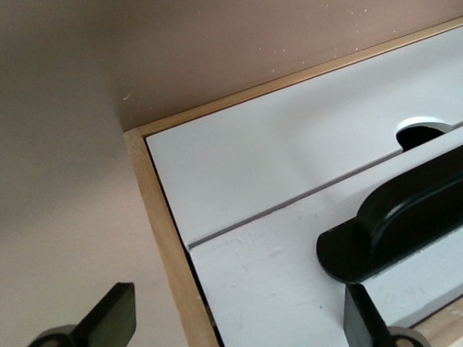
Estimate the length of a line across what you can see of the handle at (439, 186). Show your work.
Real span ≈ 3.8 cm
Edges: (426, 162), (461, 225)
Span in the image = √((461 − 426)² + (225 − 162)²) = 72 px
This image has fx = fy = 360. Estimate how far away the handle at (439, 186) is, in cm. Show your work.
Distance = focal length × real span ÷ span in the image = 360 × 3.8 ÷ 72 = 19.0 cm
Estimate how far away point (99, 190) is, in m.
0.277
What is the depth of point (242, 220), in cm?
19.8
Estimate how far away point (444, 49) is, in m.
0.310
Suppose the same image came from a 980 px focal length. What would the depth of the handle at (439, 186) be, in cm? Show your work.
Distance = focal length × real span ÷ span in the image = 980 × 3.8 ÷ 72 = 51.7 cm
